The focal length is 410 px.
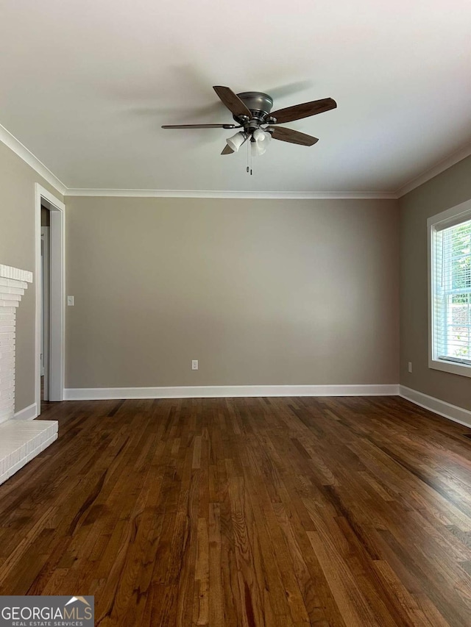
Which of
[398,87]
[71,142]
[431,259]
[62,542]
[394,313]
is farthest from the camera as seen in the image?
[394,313]

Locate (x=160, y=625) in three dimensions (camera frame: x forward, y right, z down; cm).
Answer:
(132, -25, 102)

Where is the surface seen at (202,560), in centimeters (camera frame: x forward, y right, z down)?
(169, -14, 103)

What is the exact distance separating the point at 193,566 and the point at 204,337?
3.58 m

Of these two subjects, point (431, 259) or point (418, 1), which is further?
point (431, 259)

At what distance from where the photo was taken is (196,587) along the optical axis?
59.7 inches

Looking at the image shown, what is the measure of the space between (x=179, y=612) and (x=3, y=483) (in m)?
1.63

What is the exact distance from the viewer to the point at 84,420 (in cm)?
402

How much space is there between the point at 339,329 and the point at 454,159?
7.51 feet

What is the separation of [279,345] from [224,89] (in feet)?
11.3

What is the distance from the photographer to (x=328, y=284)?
528 centimetres

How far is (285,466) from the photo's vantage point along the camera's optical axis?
9.04ft

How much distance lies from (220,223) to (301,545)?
4072 millimetres

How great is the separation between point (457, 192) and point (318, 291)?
192 centimetres

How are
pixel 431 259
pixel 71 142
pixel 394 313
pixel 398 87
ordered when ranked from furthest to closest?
pixel 394 313
pixel 431 259
pixel 71 142
pixel 398 87

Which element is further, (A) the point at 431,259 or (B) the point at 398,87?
(A) the point at 431,259

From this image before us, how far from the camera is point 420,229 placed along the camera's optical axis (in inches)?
185

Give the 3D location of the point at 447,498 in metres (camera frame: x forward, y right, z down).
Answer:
(2.29, 1.20, 1.05)

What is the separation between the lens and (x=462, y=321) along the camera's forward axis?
13.3ft

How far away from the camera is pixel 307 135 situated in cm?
291

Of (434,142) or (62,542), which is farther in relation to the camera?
(434,142)

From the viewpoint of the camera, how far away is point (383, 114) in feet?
10.2

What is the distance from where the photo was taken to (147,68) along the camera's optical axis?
252 centimetres
